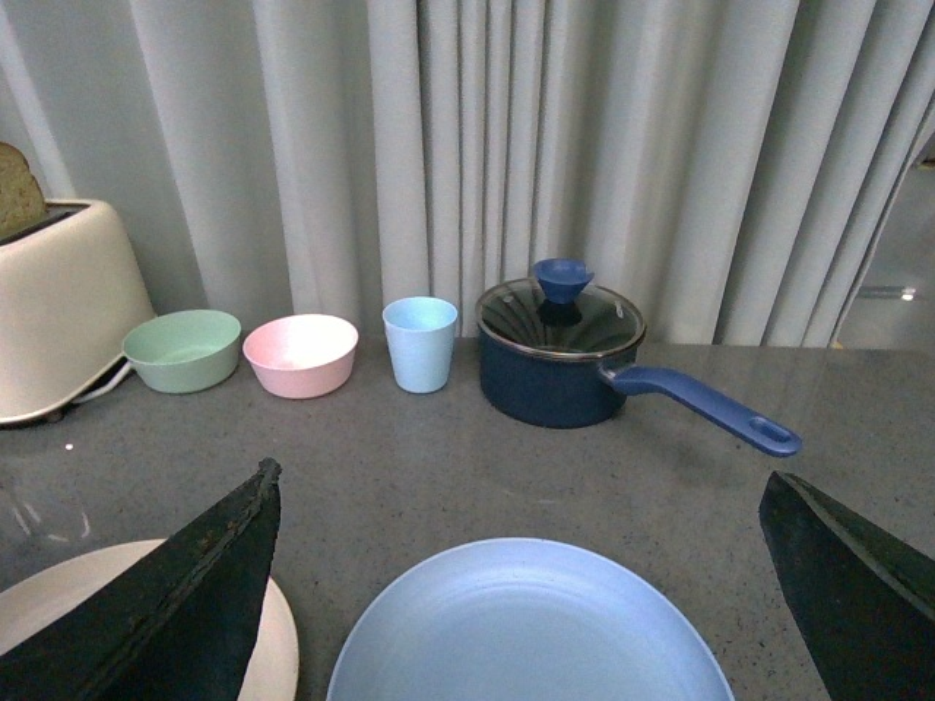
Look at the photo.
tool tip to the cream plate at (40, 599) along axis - 161 mm
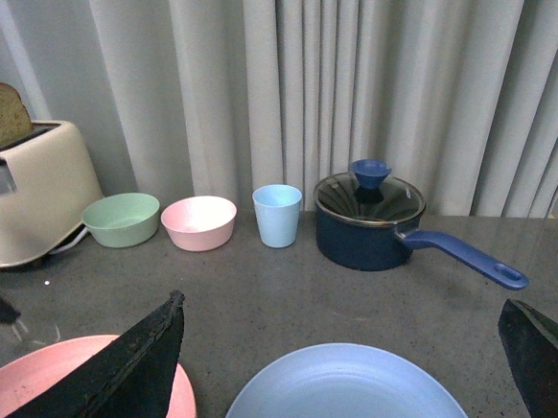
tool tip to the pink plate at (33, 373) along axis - 169 mm
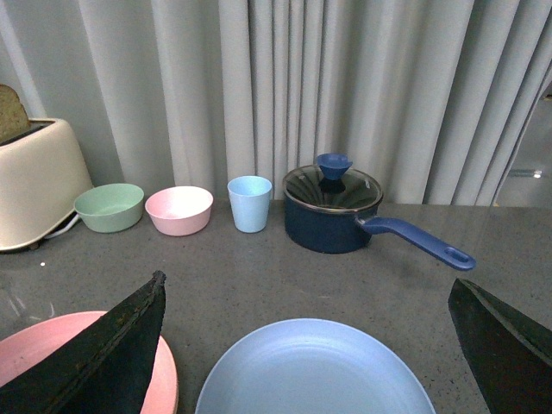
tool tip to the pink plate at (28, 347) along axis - 166 mm
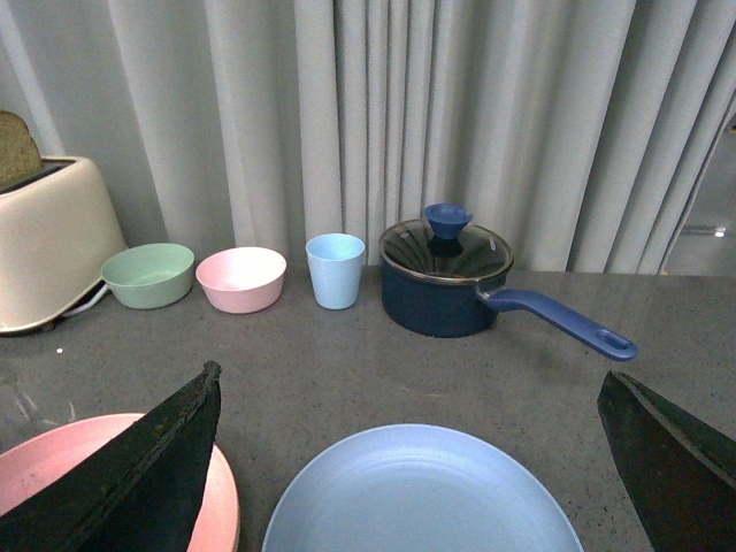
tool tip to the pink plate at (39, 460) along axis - 168 mm
